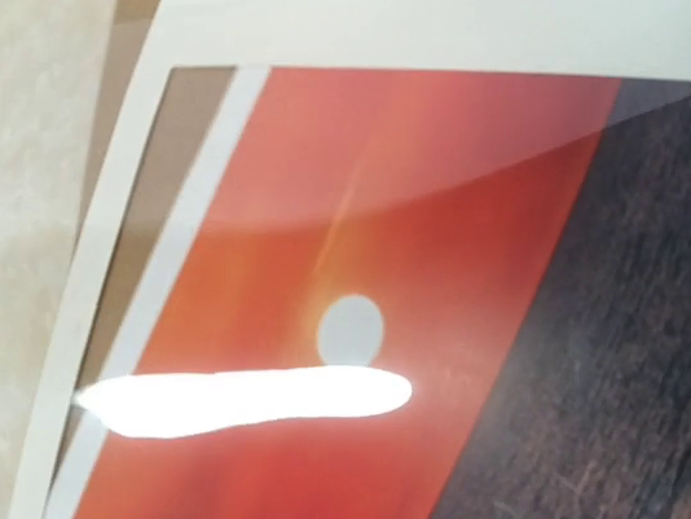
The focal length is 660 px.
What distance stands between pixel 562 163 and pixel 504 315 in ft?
0.159

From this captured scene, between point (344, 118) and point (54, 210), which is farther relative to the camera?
point (54, 210)

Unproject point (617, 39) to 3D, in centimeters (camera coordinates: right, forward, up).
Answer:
(8.4, 18.9, 6.7)

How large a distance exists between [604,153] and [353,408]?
0.110m

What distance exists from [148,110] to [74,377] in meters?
0.123

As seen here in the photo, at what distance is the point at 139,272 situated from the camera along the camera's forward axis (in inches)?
10.53

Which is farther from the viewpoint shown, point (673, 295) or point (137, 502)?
point (137, 502)

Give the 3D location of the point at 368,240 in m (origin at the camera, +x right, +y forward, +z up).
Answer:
(0.007, 0.218, 0.006)

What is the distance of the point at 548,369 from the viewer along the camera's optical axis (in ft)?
0.594

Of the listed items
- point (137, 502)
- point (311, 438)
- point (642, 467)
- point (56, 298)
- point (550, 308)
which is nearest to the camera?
point (642, 467)

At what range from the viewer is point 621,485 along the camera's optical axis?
0.538ft

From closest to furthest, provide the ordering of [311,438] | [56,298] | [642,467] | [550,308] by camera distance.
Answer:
1. [642,467]
2. [550,308]
3. [311,438]
4. [56,298]

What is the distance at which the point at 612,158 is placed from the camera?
7.24 inches

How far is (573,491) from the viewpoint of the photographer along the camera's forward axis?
17.0cm

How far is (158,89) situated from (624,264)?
21.1cm

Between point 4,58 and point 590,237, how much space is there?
14.24 inches

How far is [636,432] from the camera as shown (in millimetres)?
166

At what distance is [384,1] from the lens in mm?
232

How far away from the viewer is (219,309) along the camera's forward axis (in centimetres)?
24.2

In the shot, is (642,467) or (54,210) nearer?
(642,467)

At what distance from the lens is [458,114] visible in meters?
0.210

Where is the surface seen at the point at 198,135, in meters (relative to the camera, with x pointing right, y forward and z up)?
(-0.061, 0.267, 0.051)

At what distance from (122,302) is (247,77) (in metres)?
0.107
